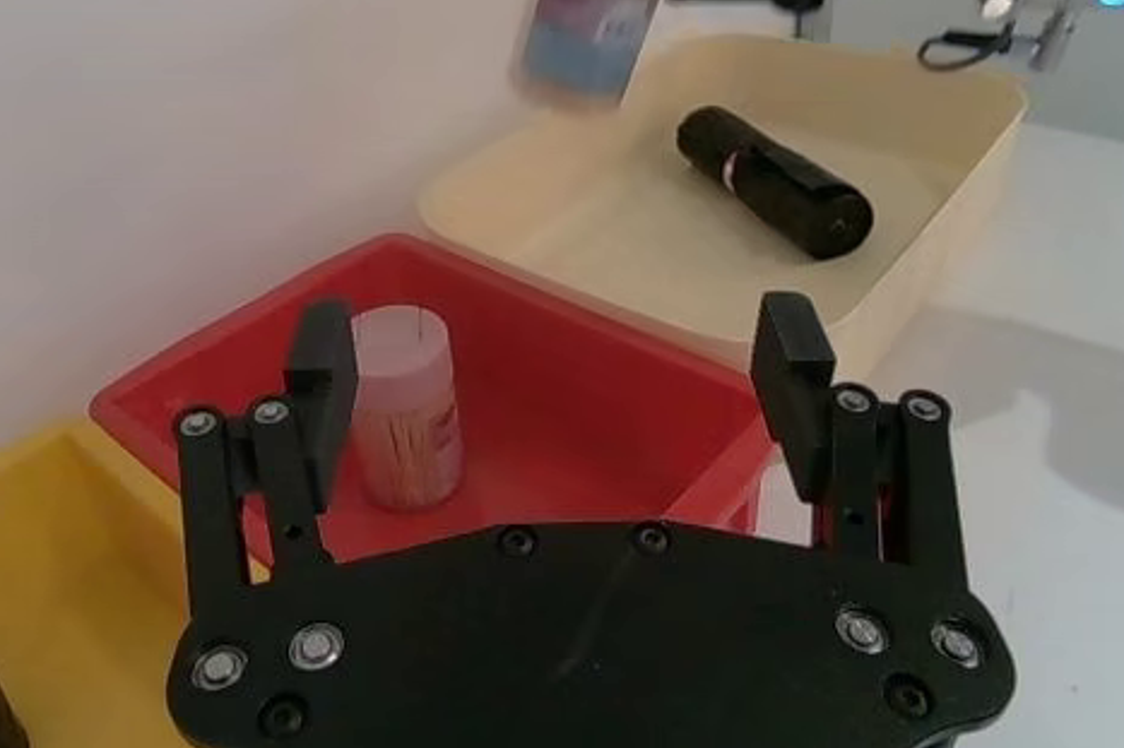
Operator: Hey, how wide's the slim black roll, in cm? A rough figure will do. Digits only.
Robot: 5
Operator: Give me the depth of the slim black roll. Report lengths in cm. A rough figure will do. Digits only.
Robot: 61
